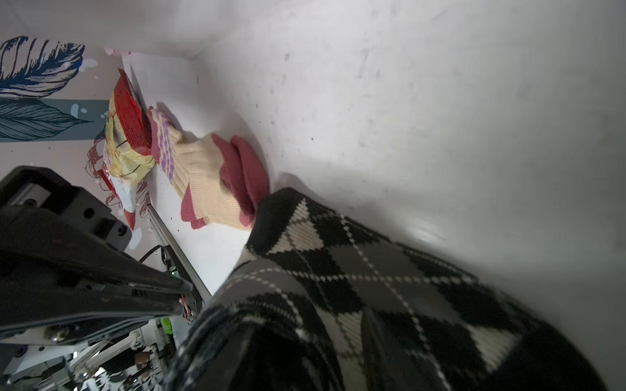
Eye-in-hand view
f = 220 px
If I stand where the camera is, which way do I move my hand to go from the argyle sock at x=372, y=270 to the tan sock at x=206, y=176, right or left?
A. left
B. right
A. left

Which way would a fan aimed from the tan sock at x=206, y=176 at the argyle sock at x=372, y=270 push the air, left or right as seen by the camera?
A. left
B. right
B. right

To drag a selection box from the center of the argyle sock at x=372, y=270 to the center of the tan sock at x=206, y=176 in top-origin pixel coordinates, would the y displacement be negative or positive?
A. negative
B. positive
A. negative

